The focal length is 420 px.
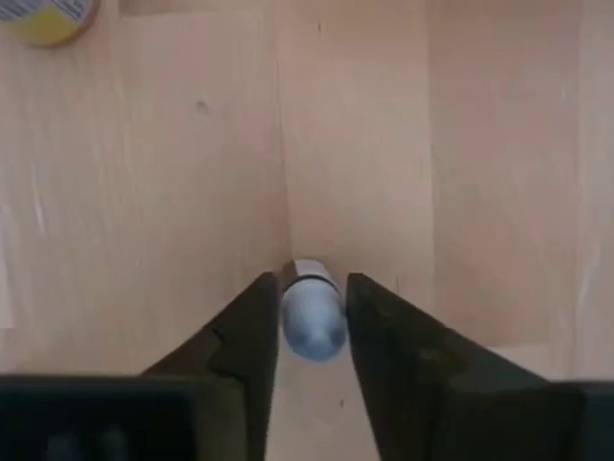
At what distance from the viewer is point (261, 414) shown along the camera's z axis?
0.238 feet

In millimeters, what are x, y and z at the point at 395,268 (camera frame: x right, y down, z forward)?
(28, 12, 136)

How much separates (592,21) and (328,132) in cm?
8.6

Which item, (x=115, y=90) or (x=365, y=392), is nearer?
(x=365, y=392)

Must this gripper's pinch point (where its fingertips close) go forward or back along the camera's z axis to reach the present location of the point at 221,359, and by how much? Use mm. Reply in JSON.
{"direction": "back", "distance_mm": 47}

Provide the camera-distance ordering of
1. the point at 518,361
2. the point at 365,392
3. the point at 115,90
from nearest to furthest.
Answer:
the point at 365,392 < the point at 115,90 < the point at 518,361

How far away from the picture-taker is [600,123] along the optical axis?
13.7 centimetres

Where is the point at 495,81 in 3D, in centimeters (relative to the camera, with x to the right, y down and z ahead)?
(5.7, -4.5, 13.2)

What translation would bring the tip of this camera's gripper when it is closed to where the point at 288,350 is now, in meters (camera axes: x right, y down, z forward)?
(-0.008, 0.020, 0.026)

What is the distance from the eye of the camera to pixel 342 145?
0.129 metres

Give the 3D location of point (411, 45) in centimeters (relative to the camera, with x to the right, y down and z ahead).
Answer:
(3.1, -5.5, 12.8)

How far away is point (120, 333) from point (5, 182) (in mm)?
58

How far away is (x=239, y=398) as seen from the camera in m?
0.047

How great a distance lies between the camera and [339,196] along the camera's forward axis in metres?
0.131

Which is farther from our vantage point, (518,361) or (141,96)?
(518,361)

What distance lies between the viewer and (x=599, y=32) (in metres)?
0.133

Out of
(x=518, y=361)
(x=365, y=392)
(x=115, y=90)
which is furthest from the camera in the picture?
(x=518, y=361)

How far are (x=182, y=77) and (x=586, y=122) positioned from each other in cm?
12.5

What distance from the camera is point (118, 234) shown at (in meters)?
0.125

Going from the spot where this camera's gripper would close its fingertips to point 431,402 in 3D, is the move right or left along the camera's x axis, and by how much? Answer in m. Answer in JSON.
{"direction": "right", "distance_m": 0.018}

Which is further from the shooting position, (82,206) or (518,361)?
(518,361)

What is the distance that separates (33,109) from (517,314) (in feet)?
0.542

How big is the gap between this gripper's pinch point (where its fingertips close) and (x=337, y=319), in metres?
0.012

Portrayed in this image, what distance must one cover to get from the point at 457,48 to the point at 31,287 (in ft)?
0.495

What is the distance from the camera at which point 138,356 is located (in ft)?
0.429

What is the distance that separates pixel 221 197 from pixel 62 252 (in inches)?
2.09

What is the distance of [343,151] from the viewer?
0.425 feet
